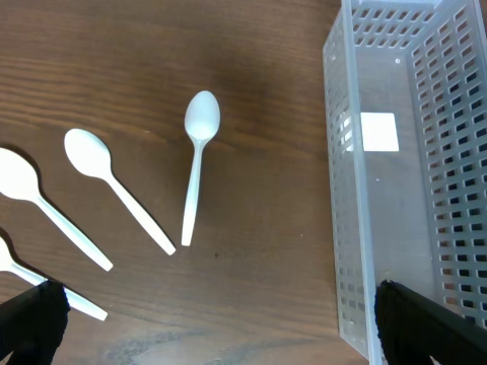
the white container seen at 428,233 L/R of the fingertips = right
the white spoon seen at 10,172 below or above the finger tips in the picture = above
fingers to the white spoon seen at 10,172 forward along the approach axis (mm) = 225
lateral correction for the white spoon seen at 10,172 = left
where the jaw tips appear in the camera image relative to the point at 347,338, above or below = above
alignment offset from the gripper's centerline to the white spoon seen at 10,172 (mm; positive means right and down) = -206, 62
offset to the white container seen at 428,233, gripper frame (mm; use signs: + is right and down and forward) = 221, 126, 214
